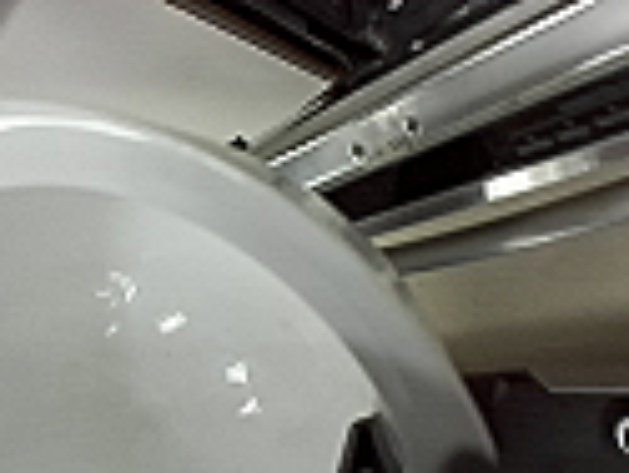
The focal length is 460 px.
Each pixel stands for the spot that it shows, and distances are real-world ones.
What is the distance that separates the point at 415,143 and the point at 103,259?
7.11 inches

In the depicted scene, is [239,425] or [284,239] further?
[239,425]

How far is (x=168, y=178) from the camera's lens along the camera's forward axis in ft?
0.340

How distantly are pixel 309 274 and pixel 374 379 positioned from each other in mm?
27

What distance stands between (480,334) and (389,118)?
0.725 metres

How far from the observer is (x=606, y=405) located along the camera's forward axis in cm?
53.1

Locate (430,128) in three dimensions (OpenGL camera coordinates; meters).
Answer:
(0.066, 0.062, -0.256)

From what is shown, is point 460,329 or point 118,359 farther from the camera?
point 460,329

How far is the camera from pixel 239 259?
14.5cm

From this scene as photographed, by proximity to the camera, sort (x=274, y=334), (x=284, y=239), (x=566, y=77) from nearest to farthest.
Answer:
(x=284, y=239) < (x=274, y=334) < (x=566, y=77)

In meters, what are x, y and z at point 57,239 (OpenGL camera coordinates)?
(-0.082, -0.001, -0.150)

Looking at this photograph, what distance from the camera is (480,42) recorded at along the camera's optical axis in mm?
225

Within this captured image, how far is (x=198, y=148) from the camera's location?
0.334ft

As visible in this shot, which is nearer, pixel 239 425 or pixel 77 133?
pixel 77 133

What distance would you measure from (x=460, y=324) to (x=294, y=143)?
0.712 metres

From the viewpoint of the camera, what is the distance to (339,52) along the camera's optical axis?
0.863 m

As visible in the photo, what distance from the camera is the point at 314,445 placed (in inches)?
6.20

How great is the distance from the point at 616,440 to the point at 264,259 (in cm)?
60.1

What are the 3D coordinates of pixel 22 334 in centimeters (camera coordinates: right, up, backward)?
(-10.3, -3.5, -16.6)

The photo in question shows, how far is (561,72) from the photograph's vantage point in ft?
0.679

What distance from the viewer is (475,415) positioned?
9.2 centimetres

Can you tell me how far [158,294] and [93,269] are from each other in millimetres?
23

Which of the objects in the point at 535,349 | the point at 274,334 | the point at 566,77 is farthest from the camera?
the point at 535,349
